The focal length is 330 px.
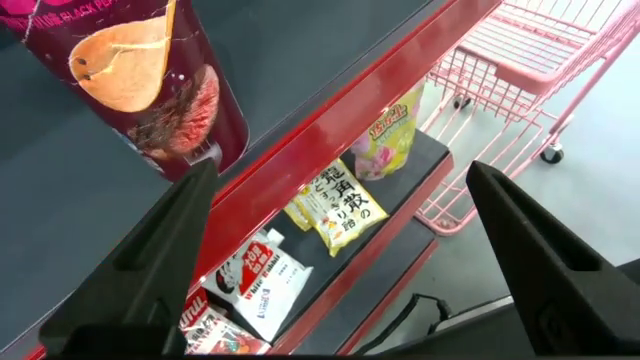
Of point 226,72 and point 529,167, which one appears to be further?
point 529,167

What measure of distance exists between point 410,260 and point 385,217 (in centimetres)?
42.3

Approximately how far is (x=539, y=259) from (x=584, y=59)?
2.133 feet

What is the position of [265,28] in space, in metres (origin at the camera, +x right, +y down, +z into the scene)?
(-0.044, -0.133, 0.274)

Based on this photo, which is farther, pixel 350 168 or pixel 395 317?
pixel 395 317

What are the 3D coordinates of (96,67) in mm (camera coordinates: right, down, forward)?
(-88, -48, 129)

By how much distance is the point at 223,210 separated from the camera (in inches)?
8.01

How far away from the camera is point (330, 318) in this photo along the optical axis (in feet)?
3.025

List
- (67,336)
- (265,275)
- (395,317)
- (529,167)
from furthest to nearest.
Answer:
(529,167) → (395,317) → (265,275) → (67,336)

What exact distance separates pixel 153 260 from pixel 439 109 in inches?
49.87

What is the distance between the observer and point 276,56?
0.826 ft

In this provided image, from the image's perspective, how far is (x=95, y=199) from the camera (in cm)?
21.3

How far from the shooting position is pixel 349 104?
24.1 centimetres

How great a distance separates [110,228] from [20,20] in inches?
4.77

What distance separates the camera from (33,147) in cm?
25.1

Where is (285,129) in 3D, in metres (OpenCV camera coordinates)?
(-0.022, -0.038, 0.217)

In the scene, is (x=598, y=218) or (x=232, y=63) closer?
(x=232, y=63)

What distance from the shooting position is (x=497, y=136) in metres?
1.254

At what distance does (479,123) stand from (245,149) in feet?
4.266

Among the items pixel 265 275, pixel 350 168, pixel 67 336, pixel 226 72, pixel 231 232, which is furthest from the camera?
pixel 350 168

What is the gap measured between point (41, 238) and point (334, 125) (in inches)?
7.97

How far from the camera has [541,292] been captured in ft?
0.283

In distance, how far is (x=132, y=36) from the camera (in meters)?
0.125
